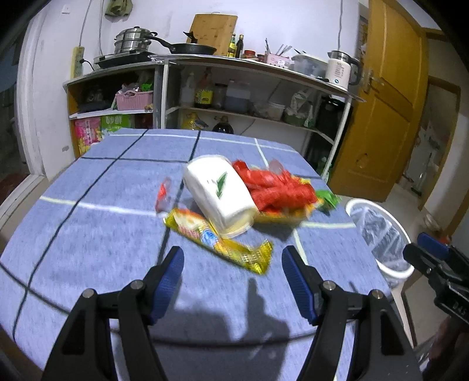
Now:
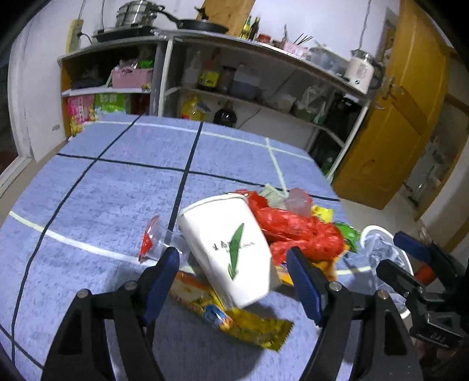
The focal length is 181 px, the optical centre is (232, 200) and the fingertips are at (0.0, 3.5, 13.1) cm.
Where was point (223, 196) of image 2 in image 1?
[212, 157]
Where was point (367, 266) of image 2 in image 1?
[349, 224]
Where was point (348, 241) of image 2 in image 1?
[325, 199]
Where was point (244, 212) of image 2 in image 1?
[227, 166]
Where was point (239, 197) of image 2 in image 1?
[224, 158]
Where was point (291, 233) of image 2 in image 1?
[266, 184]
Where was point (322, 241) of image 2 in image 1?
[293, 190]
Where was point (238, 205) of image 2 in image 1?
[223, 163]
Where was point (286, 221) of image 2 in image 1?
[261, 176]
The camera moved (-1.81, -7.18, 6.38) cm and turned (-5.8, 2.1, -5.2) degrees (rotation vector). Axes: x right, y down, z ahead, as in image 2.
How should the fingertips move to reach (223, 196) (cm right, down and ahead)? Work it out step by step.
In image 1: (212, 157)
Lens distortion: small
Without the rotation = (212, 157) rotated by (5.8, -2.1, 5.2) degrees = (210, 135)
Disparity in y = 135 - 196 = -61 px
Pixels from centre = 135 - 200 = -65 px
Depth = (focal length * move down - pixels from centre * move ahead) / disparity = (181 * (-7.18) - (-65) * 6.38) / (-61) = (-1299.58 - (-414.7)) / (-61) = -884.88 / (-61) = 14.5 cm
Right of the camera = (x - centre x) * depth / focal length = (223 - 232) * 14.5 / 181 = -0.7 cm
Down from the camera = (y - centre y) * depth / focal length = (196 - 200) * 14.5 / 181 = -0.3 cm
From the fingertips = (right, down, depth) - fingertips = (-0.7, -0.3, 14.5) - (0.0, 3.5, 13.1) = (-0.7, -3.8, 1.4) cm
Is that point where the fingertips would close? no
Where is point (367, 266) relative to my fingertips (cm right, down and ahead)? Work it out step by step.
In image 1: (349, 224)
Lens distortion: too large to triangulate
Depth ~ 21.3 cm
Right of the camera ~ 21.6 cm
Down from the camera ~ 10.5 cm
From the fingertips = (right, down, depth) - fingertips = (21.6, 10.5, 21.3) - (0.0, 3.5, 13.1) = (21.6, 7.0, 8.2) cm
Is that point where the fingertips would close? no
